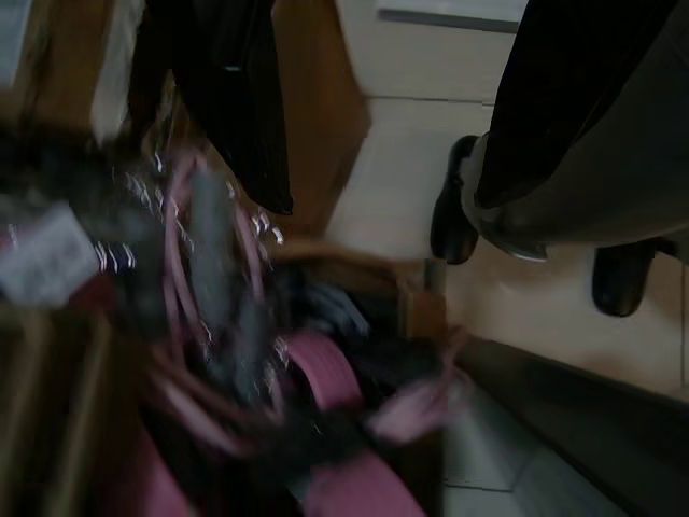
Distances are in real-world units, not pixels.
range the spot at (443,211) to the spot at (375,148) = 149 millimeters
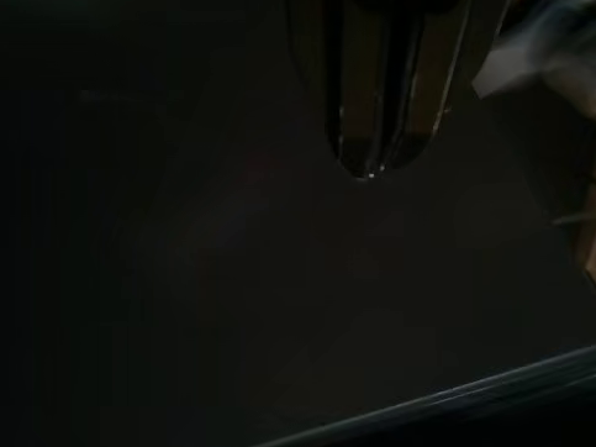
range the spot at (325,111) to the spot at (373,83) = 10 millimeters
